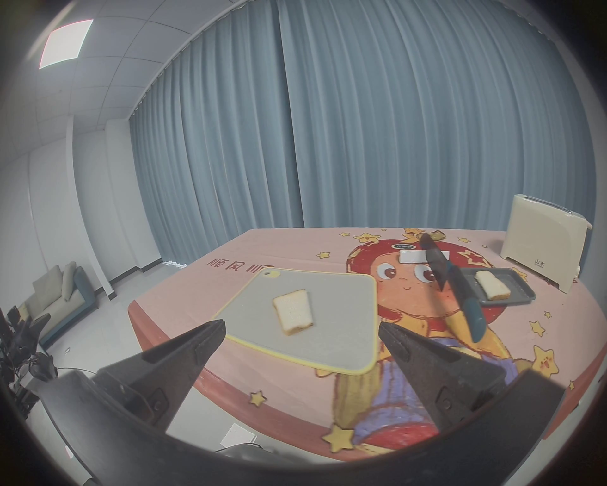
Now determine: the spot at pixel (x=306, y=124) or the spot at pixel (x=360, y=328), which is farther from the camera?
the spot at pixel (x=306, y=124)
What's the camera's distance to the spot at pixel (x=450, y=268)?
0.191 m
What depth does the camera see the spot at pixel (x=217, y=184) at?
1.385 m
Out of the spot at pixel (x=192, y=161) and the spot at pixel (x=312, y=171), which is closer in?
the spot at pixel (x=312, y=171)
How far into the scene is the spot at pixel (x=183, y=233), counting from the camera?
1.897 m
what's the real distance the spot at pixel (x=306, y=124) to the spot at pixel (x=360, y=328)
1.140 m
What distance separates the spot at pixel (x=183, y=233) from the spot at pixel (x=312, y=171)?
1.898 m
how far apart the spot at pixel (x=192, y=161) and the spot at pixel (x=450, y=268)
2.015 m
